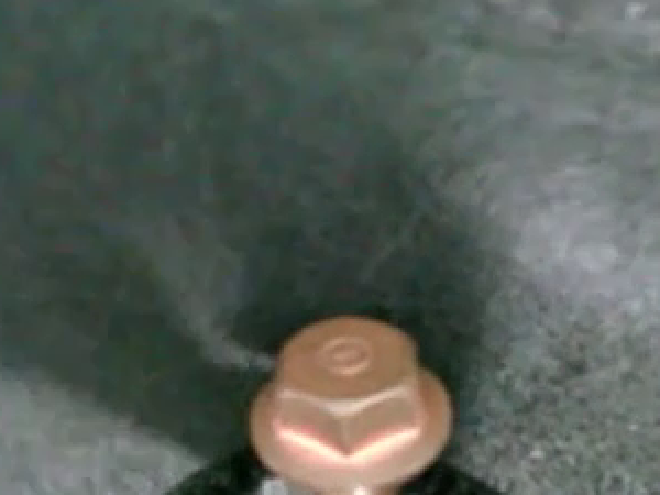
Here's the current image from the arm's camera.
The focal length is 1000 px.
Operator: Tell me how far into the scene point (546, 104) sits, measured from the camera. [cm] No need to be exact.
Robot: ~10cm
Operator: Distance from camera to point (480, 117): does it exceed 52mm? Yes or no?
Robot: yes
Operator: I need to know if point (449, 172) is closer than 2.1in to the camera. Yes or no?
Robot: no
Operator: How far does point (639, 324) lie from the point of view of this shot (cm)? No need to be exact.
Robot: ~11cm
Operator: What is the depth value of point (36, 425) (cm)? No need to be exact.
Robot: ~13cm
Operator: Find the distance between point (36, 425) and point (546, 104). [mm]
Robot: ~76mm
